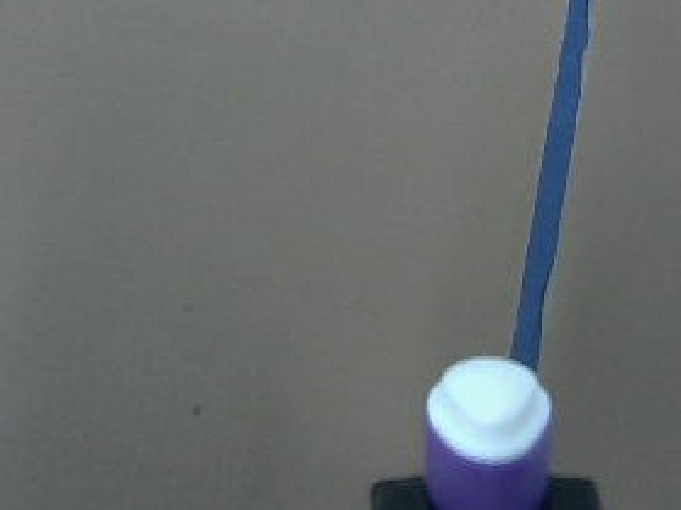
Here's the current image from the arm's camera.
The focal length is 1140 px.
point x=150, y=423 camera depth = 348 millimetres.
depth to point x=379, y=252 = 361 millimetres.
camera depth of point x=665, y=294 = 371 millimetres.
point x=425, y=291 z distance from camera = 362 millimetres.
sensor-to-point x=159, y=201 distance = 355 millimetres.
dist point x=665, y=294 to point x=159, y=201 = 165 millimetres.
